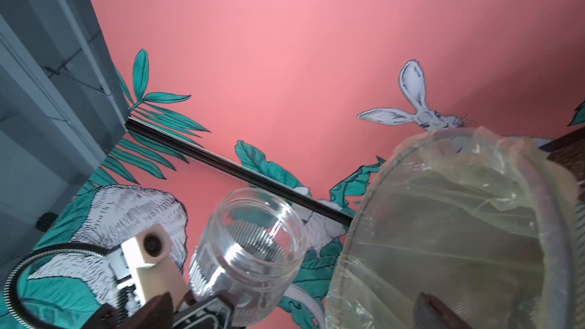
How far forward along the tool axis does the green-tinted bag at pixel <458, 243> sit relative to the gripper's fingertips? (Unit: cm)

Close to 20.6 centimeters.

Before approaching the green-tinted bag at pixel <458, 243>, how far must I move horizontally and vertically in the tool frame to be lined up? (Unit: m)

Move 0.234 meters to the right and 0.161 meters down.

